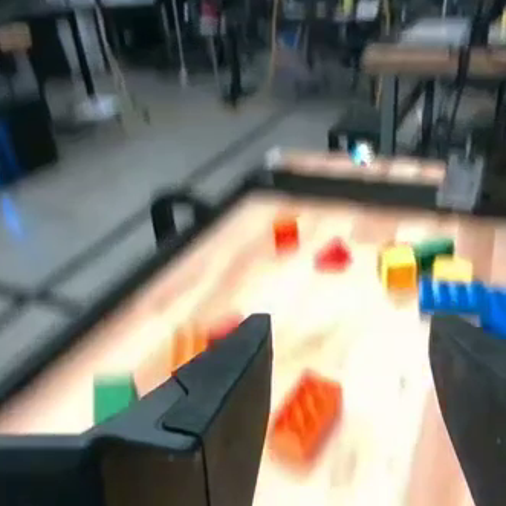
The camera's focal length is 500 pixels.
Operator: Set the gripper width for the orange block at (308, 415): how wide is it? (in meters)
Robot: roughly 0.037 meters
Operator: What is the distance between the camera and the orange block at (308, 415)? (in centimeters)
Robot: roughly 35.5 centimeters
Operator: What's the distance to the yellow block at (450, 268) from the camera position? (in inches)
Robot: roughly 20.4 inches
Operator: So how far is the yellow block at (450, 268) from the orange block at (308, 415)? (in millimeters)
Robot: roughly 244 millimeters
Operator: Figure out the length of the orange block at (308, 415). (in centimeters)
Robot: roughly 6.5 centimeters
